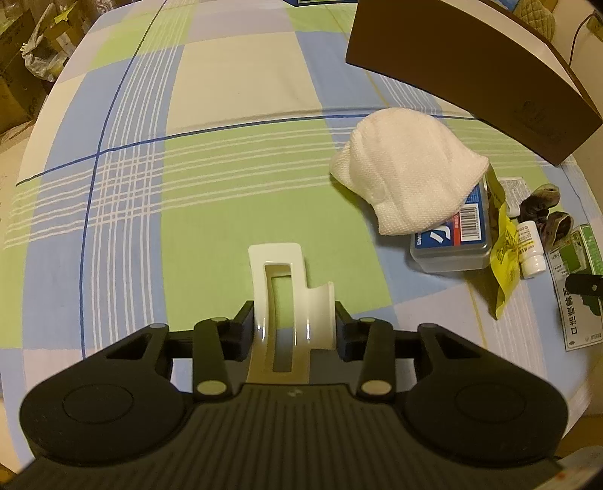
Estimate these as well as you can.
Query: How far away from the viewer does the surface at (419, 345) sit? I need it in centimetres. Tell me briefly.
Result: The camera is 8.6cm from the surface at (419, 345).
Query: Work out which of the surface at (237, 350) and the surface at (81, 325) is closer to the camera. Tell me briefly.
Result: Closer: the surface at (237, 350)
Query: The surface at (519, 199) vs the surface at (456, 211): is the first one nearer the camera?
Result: no
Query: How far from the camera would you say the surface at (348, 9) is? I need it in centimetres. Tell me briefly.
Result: Estimated at 35.2cm.
